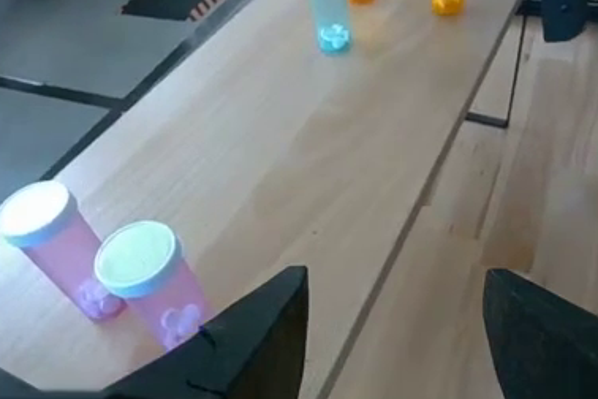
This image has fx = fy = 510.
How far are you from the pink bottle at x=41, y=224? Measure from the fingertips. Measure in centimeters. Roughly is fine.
14 cm
